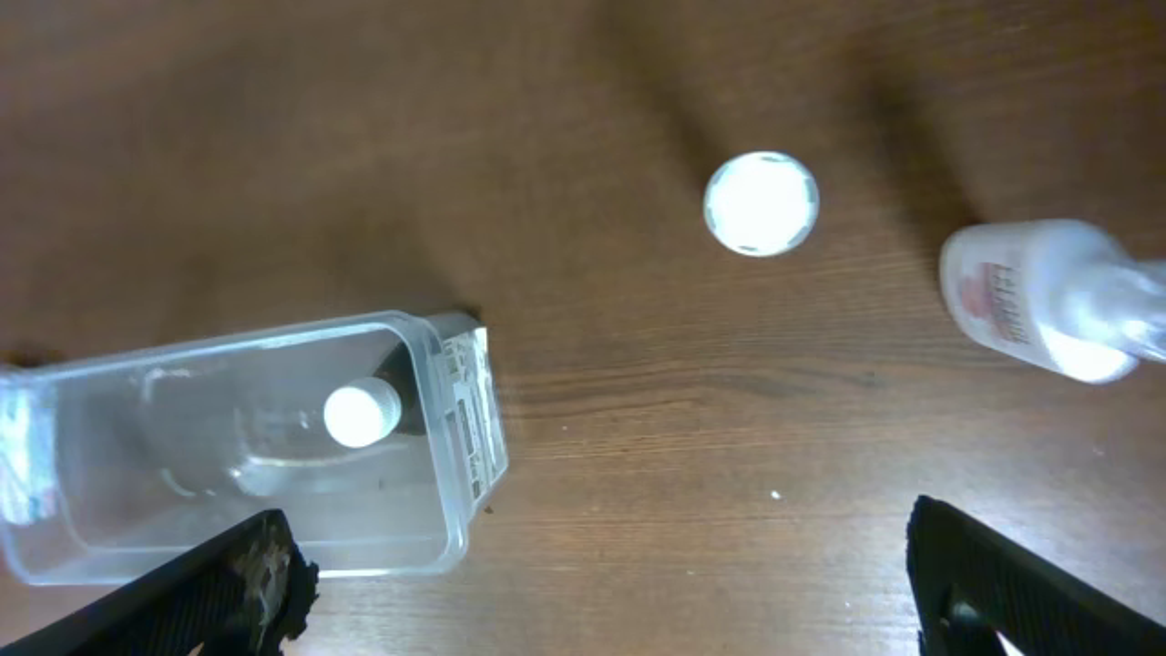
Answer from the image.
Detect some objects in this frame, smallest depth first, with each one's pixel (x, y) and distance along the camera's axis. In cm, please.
1. white round cap: [758, 203]; 19.7 cm
2. white bottle: [1064, 297]; 20.8 cm
3. white round cap: [365, 410]; 27.2 cm
4. clear plastic container: [112, 469]; 42.8 cm

